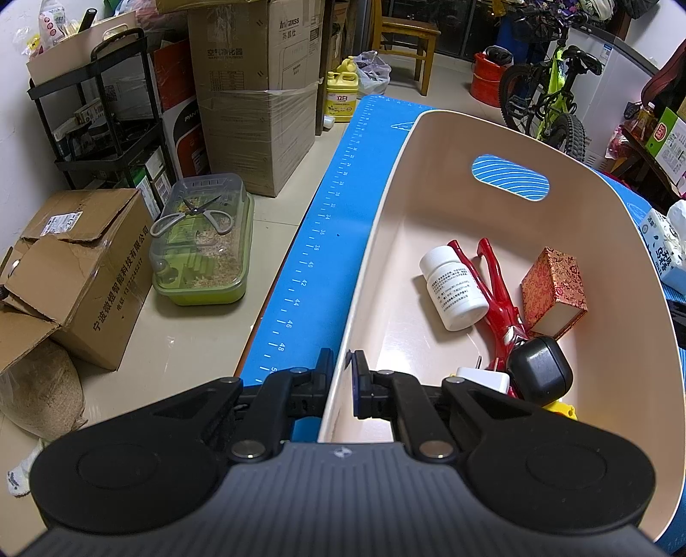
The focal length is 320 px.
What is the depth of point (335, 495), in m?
0.047
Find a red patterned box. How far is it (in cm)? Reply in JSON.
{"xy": [554, 287], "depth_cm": 20.7}
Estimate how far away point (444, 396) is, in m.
0.087
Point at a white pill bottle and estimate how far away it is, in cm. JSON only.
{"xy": [454, 288], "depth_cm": 21.9}
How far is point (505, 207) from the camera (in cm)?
27.4
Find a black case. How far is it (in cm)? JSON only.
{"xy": [540, 374], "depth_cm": 17.7}
